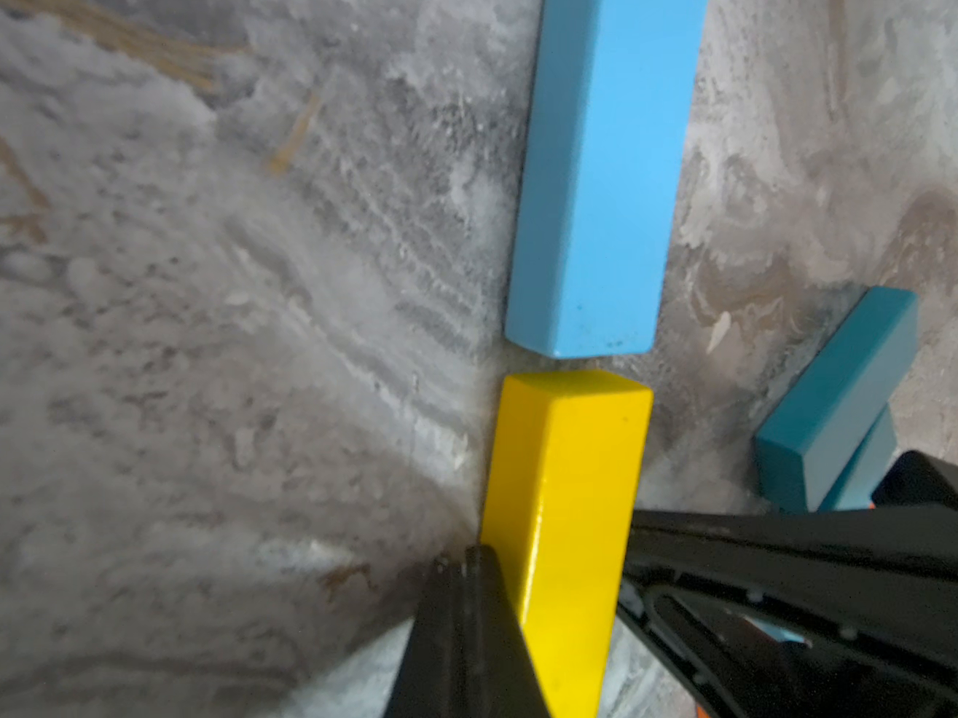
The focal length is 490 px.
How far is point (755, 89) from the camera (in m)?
0.13
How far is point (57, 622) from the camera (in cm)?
6.3
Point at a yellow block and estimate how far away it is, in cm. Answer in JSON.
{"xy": [571, 422], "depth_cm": 8.6}
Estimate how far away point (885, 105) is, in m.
0.17
